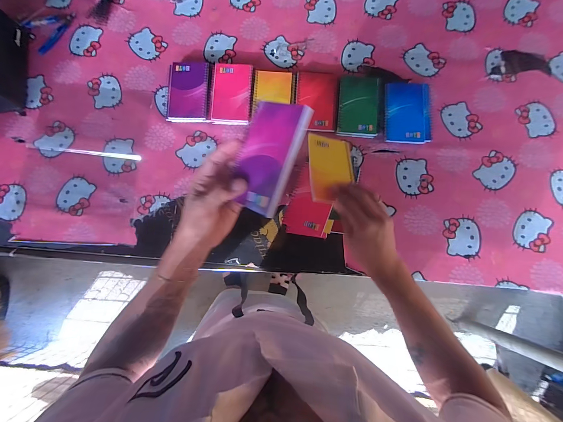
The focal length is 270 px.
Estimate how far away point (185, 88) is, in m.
0.581
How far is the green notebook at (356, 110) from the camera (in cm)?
58.4
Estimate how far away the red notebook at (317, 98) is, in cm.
58.0
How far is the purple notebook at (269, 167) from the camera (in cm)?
32.1
